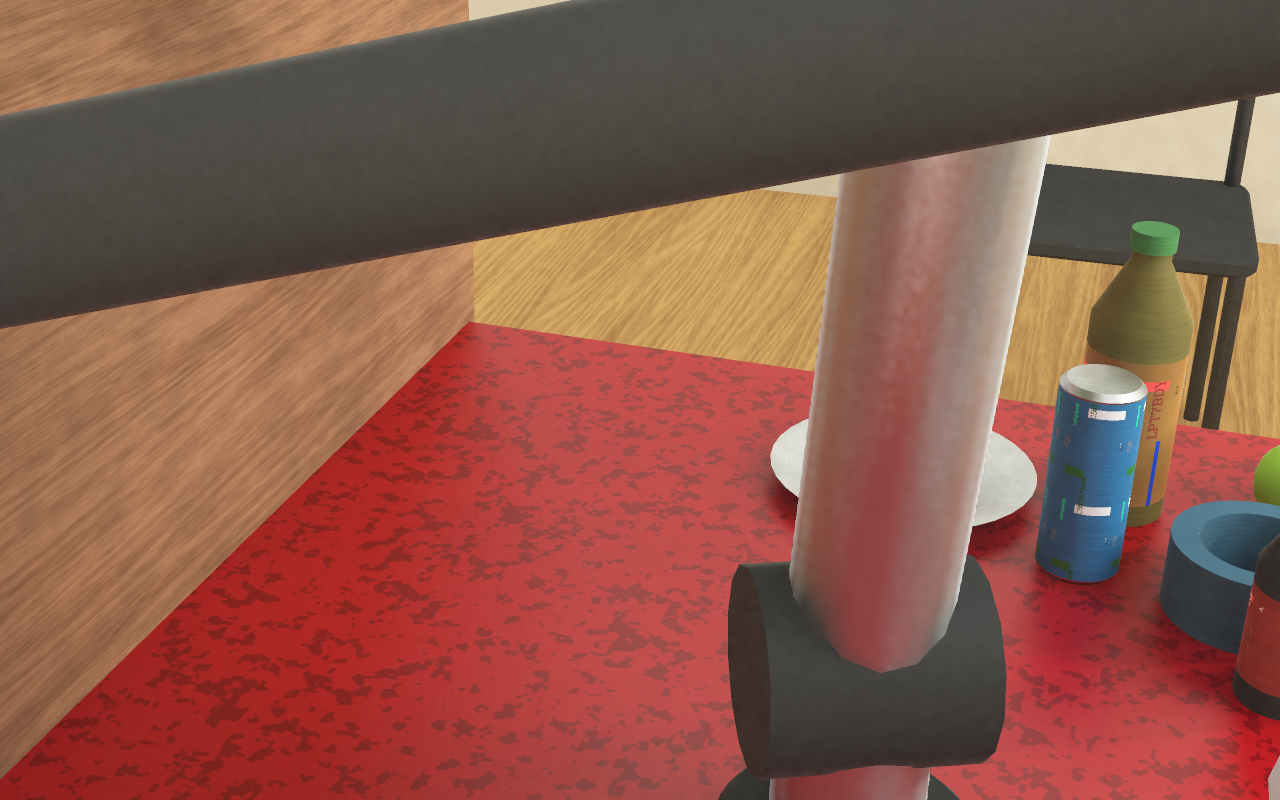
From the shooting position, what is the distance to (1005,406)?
136.1cm

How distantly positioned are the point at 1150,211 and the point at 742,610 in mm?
2354

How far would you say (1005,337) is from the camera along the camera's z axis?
0.689 metres

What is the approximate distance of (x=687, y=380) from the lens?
4.563ft

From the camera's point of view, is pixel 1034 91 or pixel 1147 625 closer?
pixel 1034 91

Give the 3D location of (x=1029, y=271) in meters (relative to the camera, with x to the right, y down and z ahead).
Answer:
(0.879, -0.290, 3.997)

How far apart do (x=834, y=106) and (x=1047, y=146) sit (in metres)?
0.206

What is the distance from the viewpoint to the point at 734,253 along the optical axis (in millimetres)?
4056

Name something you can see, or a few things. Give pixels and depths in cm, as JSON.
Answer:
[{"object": "can", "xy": [1090, 473], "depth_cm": 108.7}]

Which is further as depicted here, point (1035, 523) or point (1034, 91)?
point (1035, 523)

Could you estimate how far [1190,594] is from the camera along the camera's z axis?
3.503 ft

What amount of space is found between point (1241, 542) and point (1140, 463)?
8.5 cm

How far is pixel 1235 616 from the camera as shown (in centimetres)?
104.9

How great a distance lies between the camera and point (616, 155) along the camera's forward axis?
0.480 meters

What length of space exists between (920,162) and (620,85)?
187 mm

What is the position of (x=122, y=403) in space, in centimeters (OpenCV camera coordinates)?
(-28.8, 0.2, 98.4)

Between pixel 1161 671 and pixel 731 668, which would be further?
pixel 1161 671

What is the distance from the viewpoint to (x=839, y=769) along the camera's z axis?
79.6 centimetres
